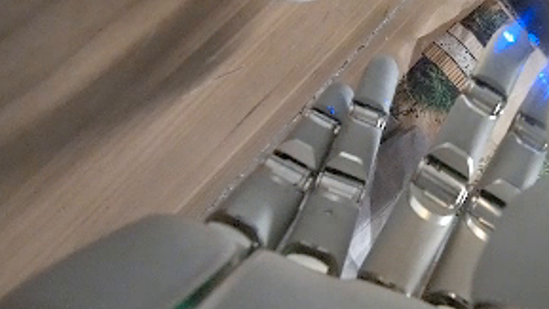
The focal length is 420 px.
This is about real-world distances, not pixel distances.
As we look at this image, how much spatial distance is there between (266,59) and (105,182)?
0.092m

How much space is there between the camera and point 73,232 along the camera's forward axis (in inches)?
8.39

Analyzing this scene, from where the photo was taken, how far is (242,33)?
0.637ft

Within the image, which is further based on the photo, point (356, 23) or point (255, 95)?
point (356, 23)

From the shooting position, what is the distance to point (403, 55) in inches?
26.65

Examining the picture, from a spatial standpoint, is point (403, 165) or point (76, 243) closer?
point (76, 243)

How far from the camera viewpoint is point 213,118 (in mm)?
243

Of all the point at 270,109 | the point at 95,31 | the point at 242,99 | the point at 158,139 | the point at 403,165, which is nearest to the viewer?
the point at 95,31

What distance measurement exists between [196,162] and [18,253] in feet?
0.324

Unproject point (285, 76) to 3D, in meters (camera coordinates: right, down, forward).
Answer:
(0.010, -0.046, 0.290)

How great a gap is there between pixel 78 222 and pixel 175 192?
80 millimetres

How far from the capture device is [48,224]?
191mm

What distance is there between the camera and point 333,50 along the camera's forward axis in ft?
1.092

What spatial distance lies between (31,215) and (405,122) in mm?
561

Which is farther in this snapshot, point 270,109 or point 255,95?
point 270,109

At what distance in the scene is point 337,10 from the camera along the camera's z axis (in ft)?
0.884

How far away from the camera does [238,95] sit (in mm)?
247

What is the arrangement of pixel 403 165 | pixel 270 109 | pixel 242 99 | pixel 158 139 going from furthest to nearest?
pixel 403 165 → pixel 270 109 → pixel 242 99 → pixel 158 139

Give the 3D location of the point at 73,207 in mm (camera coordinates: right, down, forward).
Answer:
(-73, 20, 196)

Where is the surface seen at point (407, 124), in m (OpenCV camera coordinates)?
(0.210, -0.046, 0.654)

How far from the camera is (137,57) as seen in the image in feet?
0.500

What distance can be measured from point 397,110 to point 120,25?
578 mm
